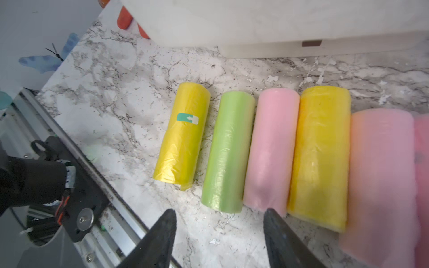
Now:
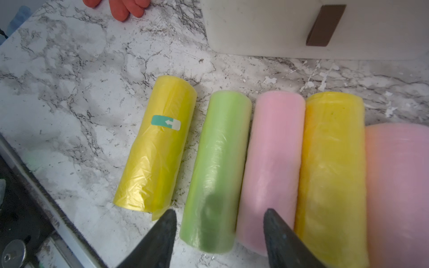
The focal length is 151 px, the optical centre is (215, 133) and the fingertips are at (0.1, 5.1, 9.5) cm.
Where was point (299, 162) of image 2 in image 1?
[293, 144]
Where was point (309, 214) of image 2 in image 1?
[300, 184]
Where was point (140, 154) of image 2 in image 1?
[170, 143]
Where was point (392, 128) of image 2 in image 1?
[375, 113]
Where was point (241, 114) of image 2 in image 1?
[245, 109]
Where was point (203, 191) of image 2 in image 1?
[217, 168]
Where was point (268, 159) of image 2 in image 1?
[267, 143]
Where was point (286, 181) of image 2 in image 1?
[282, 160]
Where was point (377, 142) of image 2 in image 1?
[362, 126]
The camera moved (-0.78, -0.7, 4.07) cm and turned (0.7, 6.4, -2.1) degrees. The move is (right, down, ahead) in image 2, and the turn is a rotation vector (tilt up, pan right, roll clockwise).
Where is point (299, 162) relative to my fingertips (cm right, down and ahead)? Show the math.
In image 1: (293, 144)
Lens distortion: small
Without the rotation = (293, 144) rotated by (-0.7, -6.4, 2.1) degrees = (272, 148)
Parallax in x = 272 - 299 = -27 px
Pixels from centre = 272 - 215 = 57 px
Depth = (focal length * move right - pixels from centre * move ahead) / parallax = (151 * (-0.78) - 57 * 4.07) / (-27) = (-117.78 - 231.99) / (-27) = -349.77 / (-27) = 13.0 cm
Right of the camera = (x - centre x) * depth / focal length = (299 - 215) * 13.0 / 151 = 7.2 cm
Down from the camera = (y - centre y) * depth / focal length = (162 - 133) * 13.0 / 151 = 2.5 cm
From the fingertips = (right, down, depth) - fingertips = (7.2, 2.5, 13.0) - (0.1, 5.1, 9.5) = (7.1, -2.6, 3.5) cm
Between the fingers? no
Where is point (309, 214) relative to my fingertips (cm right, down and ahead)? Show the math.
In image 1: (300, 184)
Lens distortion: small
Without the rotation = (300, 184) rotated by (-0.7, -6.4, 2.1) degrees = (278, 186)
Parallax in x = 278 - 309 = -31 px
Pixels from centre = 278 - 215 = 63 px
Depth = (focal length * move right - pixels from centre * move ahead) / parallax = (151 * (-0.78) - 63 * 4.07) / (-31) = (-117.78 - 256.41) / (-31) = -374.19 / (-31) = 12.1 cm
Right of the camera ~ 7.6 cm
Down from the camera ~ 6.1 cm
From the fingertips = (right, down, depth) - fingertips = (7.6, 6.1, 12.1) - (0.1, 5.1, 9.5) = (7.5, 1.0, 2.6) cm
Between the fingers? no
